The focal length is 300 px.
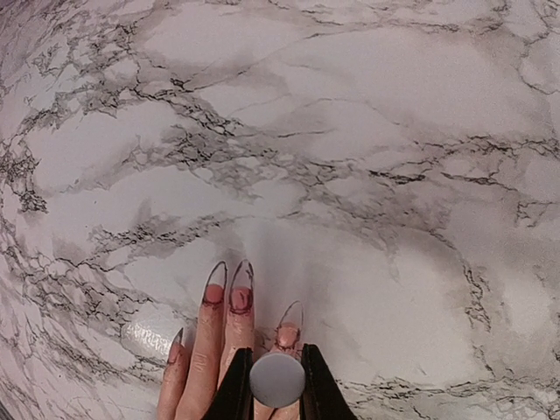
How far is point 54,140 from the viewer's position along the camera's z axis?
23.6 cm

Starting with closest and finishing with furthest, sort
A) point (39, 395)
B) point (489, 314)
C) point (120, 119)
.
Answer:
1. point (489, 314)
2. point (120, 119)
3. point (39, 395)

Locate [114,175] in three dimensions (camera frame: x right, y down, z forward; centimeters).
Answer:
(-12.0, -2.4, 20.6)

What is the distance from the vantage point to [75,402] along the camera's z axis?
0.716ft

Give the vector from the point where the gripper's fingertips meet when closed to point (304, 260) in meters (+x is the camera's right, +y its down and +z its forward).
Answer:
(0.017, -0.023, 0.069)

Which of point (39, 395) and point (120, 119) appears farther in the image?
point (39, 395)

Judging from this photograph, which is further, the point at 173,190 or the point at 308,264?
the point at 173,190

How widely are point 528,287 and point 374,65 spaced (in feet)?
0.515

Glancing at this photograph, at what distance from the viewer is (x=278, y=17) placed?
175 mm

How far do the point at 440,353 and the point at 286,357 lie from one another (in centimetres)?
11.5

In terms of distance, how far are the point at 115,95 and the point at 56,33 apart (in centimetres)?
18.7

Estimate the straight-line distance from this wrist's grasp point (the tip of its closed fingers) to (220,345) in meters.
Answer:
0.074

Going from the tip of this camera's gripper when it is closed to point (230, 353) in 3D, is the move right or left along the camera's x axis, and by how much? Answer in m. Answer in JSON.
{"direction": "left", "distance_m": 0.023}

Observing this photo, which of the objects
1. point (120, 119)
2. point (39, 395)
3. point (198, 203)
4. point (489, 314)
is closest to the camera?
point (489, 314)

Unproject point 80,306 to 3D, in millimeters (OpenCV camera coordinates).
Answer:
(-164, 85, 213)

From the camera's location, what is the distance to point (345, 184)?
15.8 centimetres

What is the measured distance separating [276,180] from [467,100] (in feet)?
0.399

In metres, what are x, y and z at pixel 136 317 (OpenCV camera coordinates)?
(-0.098, 0.079, 0.194)

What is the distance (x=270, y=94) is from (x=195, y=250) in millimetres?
106

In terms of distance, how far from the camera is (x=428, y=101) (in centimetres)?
14.7

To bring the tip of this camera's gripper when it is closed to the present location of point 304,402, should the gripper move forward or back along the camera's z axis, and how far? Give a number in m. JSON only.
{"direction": "back", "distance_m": 0.032}

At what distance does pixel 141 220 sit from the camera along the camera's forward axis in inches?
7.70

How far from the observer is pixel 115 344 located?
7.89 inches

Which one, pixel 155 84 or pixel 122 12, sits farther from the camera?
pixel 122 12

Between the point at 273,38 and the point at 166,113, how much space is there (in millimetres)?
88

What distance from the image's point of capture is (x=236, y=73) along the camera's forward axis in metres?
0.181

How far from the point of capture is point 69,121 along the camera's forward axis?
230 millimetres
